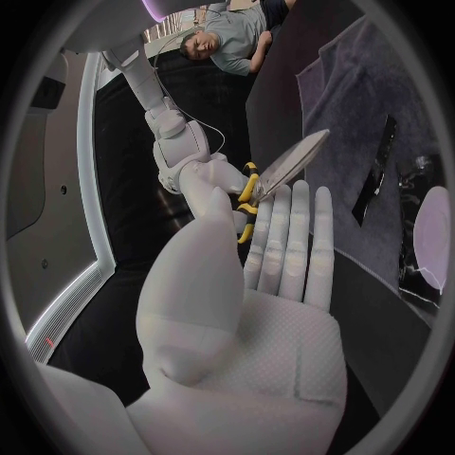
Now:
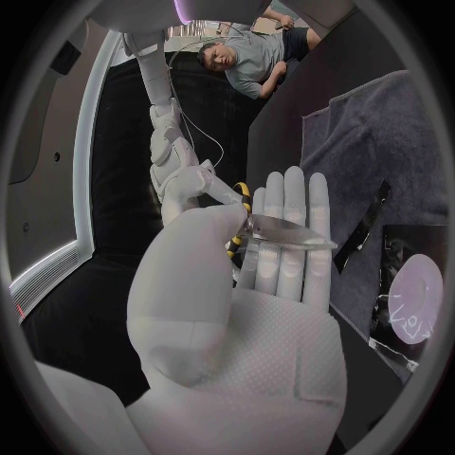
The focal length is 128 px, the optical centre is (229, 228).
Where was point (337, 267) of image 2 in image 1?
[357, 219]
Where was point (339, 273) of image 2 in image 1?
[360, 225]
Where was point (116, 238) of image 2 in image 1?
[135, 248]
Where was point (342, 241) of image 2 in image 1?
[358, 190]
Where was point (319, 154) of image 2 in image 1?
[320, 107]
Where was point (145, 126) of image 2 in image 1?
[145, 133]
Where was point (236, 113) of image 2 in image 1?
[230, 95]
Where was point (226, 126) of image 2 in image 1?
[222, 111]
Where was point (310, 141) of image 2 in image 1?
[308, 97]
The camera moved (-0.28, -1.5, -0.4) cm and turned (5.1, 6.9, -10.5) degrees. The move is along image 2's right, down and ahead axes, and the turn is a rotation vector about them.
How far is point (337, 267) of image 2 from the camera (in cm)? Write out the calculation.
Match in image 1: (357, 219)
Lens distortion: too large to triangulate
Depth by eye ≈ 16.2 cm
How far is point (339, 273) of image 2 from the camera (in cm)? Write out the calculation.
Match in image 1: (360, 225)
Lens distortion: too large to triangulate
Depth by eye ≈ 15.8 cm
